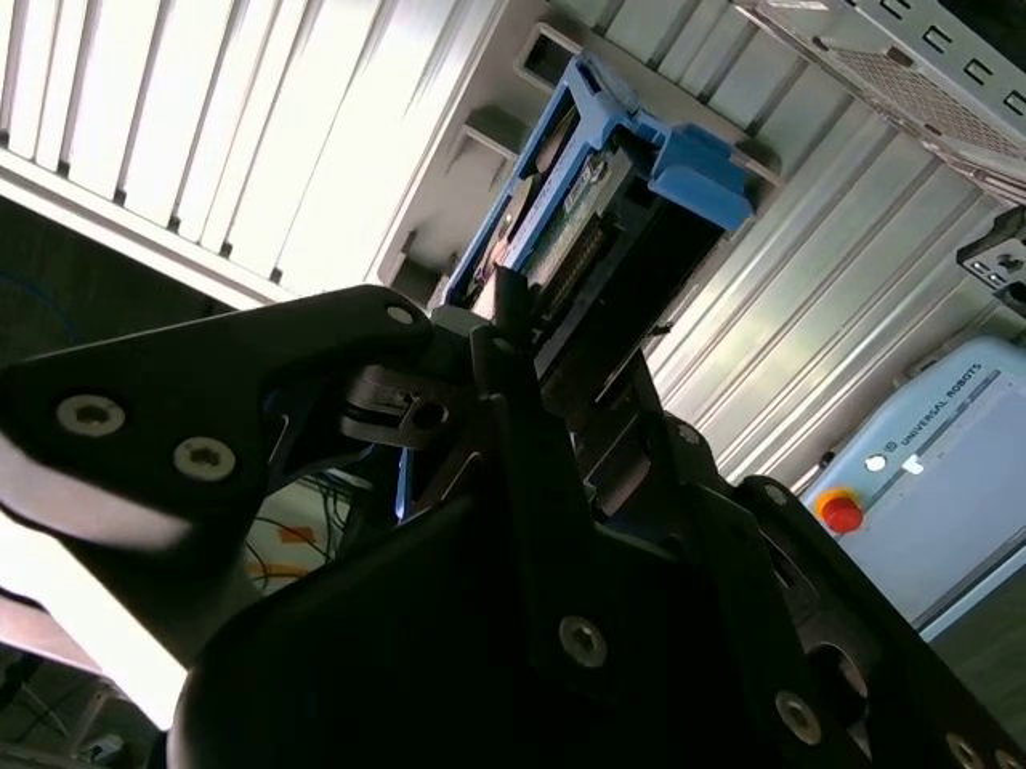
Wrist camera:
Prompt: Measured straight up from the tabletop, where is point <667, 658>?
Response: 39.7 cm

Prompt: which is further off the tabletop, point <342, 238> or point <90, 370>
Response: Point <90, 370>

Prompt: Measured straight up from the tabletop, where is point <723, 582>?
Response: 38.5 cm

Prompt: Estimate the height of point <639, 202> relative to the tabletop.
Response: 31.6 cm

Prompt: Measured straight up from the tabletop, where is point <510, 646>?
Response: 40.0 cm

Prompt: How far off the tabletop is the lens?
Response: 44.3 cm

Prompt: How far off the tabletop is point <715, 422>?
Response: 0.0 cm

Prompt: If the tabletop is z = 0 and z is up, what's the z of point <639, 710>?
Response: 40.4 cm

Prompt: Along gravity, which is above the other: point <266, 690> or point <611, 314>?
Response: Point <266, 690>

